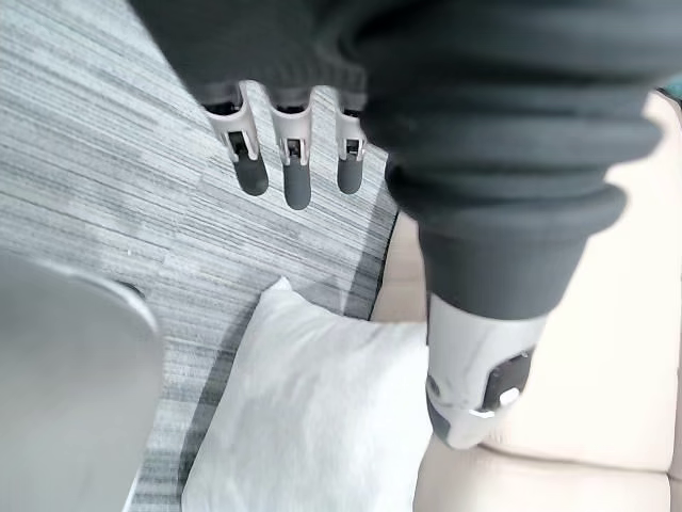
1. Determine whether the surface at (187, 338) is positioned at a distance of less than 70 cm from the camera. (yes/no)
Yes
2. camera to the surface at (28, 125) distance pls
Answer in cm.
Approx. 43.9 cm
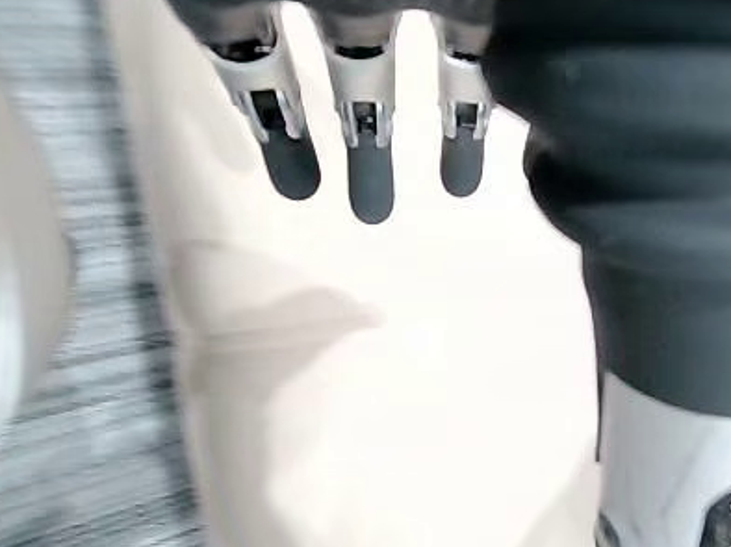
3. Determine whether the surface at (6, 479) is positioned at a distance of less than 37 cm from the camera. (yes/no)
No
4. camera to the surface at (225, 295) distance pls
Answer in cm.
Approx. 25.8 cm
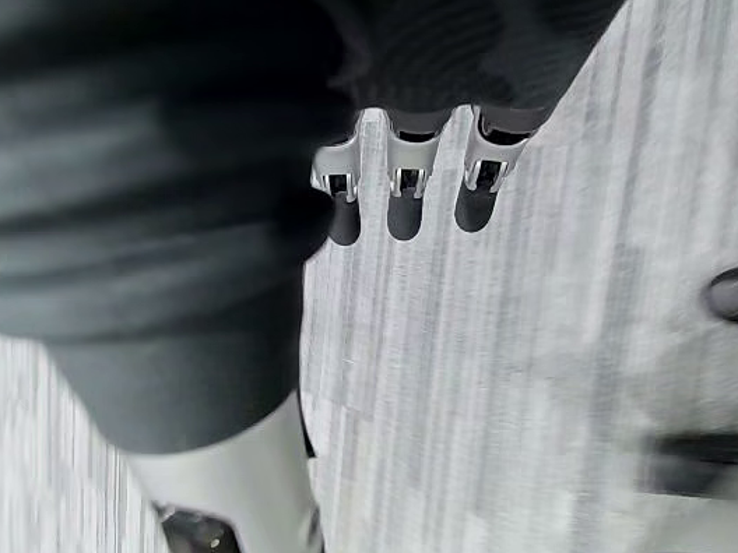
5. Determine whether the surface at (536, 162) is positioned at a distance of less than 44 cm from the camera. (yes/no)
No
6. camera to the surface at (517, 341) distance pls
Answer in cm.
Approx. 62.1 cm
